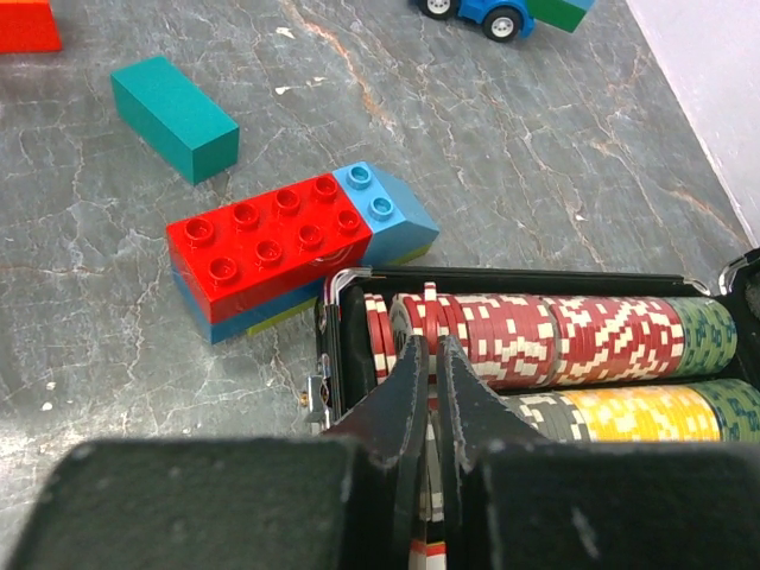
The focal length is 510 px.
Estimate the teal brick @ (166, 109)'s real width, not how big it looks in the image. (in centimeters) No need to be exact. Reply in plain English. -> The width of the teal brick @ (166, 109) is 3 cm.
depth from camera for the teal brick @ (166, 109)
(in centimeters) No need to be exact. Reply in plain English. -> The camera sees the teal brick @ (166, 109) at a depth of 21 cm.
